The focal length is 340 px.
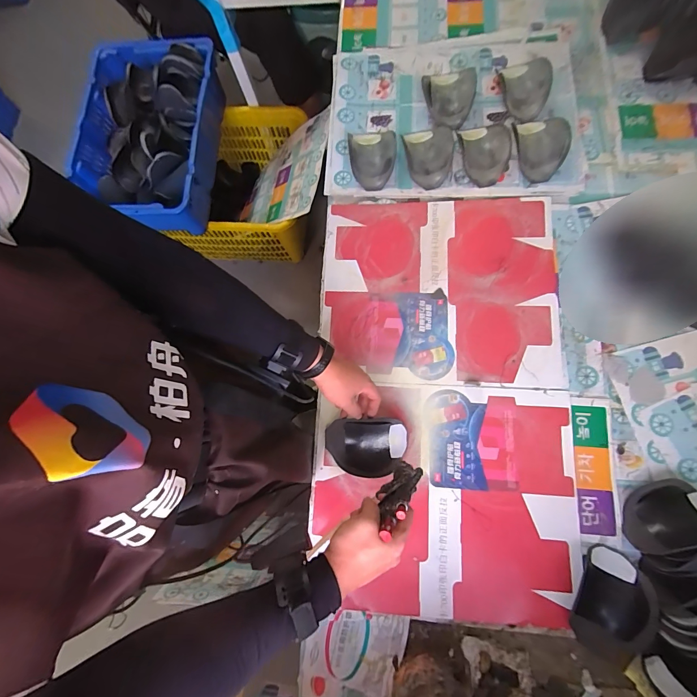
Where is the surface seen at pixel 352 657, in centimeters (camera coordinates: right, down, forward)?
(0.6, 52.2, 58.0)

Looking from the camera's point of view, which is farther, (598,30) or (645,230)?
(598,30)

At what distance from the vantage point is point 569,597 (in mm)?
576

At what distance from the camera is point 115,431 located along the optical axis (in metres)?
0.223

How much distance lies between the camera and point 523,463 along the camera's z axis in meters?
0.625

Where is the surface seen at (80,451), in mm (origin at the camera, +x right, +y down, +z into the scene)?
(-151, 58, 193)

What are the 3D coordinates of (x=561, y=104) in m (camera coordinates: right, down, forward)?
(0.493, -0.565, 0.793)

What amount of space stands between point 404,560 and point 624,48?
1298 mm

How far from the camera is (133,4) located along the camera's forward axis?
1.378 m

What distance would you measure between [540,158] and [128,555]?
949 mm

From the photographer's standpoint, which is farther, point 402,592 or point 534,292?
point 534,292

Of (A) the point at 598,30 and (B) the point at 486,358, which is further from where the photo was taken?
(A) the point at 598,30

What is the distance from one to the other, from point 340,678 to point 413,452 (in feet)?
1.274

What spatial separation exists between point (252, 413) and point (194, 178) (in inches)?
39.51

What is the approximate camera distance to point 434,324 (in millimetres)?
691

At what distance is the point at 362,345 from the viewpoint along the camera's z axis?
69.5cm

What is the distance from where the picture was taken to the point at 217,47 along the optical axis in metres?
1.340

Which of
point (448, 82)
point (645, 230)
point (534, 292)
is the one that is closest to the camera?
point (645, 230)

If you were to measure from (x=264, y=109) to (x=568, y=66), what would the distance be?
1.040 metres

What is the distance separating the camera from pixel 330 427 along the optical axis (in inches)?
24.92

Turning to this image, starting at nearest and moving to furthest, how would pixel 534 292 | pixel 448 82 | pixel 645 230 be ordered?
pixel 645 230 → pixel 534 292 → pixel 448 82

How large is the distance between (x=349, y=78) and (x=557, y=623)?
48.61 inches

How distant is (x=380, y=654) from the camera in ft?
1.874
